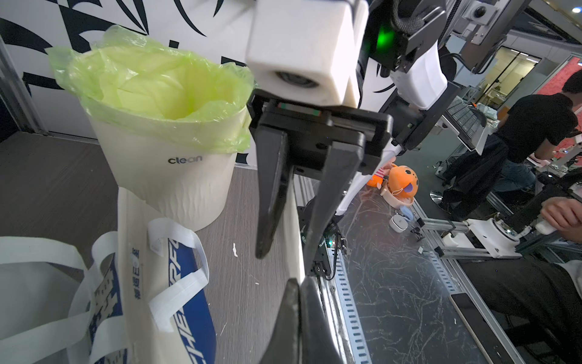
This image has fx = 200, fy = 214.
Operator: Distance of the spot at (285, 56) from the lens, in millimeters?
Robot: Approx. 65 millimeters.
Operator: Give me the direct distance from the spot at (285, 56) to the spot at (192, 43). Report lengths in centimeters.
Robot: Approx. 57.5 centimeters.
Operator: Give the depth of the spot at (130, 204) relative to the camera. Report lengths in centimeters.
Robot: Approx. 23.6 centimeters.
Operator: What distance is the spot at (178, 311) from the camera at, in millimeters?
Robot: Approx. 234 millimeters.
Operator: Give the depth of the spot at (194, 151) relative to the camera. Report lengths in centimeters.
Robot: Approx. 32.2 centimeters.
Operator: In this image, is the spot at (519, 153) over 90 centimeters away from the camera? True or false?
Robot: True.
